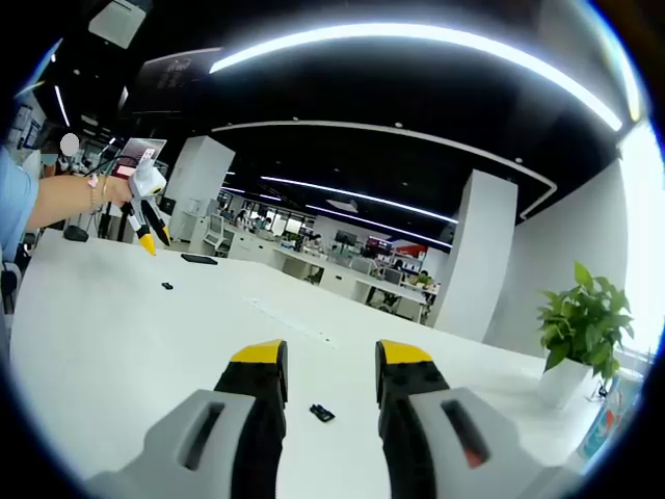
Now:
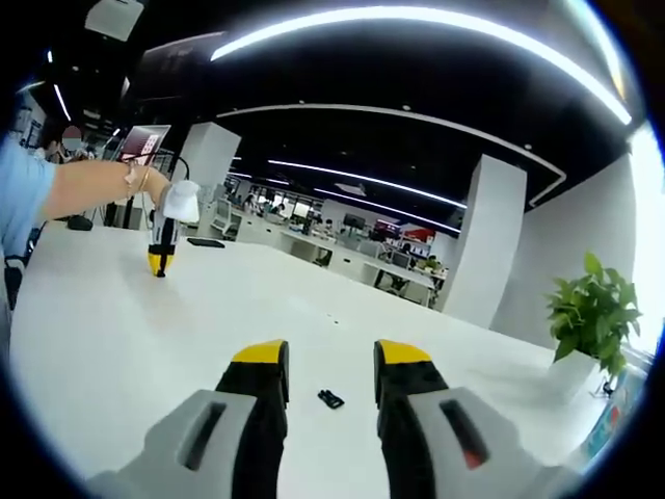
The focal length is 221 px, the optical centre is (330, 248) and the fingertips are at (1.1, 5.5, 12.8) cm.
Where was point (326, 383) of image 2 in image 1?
[318, 398]
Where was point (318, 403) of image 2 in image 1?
[310, 417]
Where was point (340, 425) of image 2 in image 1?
[332, 437]
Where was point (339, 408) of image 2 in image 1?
[330, 421]
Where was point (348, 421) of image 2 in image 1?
[340, 433]
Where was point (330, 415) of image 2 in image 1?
[322, 427]
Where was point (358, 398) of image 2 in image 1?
[350, 411]
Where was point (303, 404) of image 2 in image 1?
[297, 416]
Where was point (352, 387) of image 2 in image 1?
[345, 401]
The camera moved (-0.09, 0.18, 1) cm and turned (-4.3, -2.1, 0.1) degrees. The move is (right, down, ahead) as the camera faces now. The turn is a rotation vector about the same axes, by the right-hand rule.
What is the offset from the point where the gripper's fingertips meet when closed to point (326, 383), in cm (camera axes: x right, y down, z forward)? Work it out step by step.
Same point in image 1: (318, 398)
Lens distortion: too large to triangulate
Depth ~ 26.8 cm
Right of the camera ~ -0.6 cm
Down from the camera ~ 18.8 cm
From the fingertips = (right, down, depth) - fingertips = (-0.6, 18.8, 26.8) - (1.1, 5.5, 12.8) = (-1.7, 13.3, 14.0) cm
Between the fingers? no
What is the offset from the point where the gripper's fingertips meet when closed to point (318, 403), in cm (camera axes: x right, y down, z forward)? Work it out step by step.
Same point in image 1: (310, 417)
Lens distortion: too large to triangulate
Depth ~ 22.0 cm
Right of the camera ~ -1.5 cm
Down from the camera ~ 18.9 cm
From the fingertips = (right, down, depth) - fingertips = (-1.5, 18.9, 22.0) - (1.1, 5.5, 12.8) = (-2.6, 13.4, 9.2) cm
Between the fingers? no
